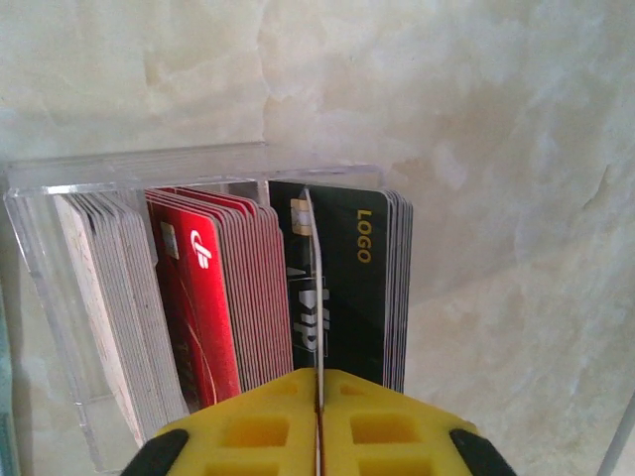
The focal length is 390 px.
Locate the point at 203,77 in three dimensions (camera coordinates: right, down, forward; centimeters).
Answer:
(-4.3, -6.2, 14.5)

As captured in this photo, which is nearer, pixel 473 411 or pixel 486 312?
pixel 486 312

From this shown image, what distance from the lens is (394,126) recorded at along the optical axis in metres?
0.174

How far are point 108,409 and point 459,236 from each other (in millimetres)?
191

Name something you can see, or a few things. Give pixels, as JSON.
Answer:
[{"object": "clear tray", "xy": [129, 169]}, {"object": "thin card", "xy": [316, 288]}]

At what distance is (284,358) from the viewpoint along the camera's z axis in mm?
114

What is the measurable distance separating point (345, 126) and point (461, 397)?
18.7 centimetres

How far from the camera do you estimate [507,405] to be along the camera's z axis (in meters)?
0.264

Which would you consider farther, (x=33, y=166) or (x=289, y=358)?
(x=33, y=166)

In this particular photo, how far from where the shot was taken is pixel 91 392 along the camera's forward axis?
0.172 meters

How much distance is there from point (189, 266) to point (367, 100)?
10.5cm

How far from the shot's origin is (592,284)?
0.250m

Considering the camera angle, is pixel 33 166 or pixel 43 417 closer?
pixel 33 166

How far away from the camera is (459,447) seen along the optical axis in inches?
2.31

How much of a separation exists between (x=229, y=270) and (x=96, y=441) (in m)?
0.143

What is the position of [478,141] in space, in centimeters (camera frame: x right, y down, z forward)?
(7.9, -4.9, 19.0)

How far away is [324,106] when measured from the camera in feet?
0.532

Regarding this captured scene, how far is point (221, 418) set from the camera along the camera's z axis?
67mm
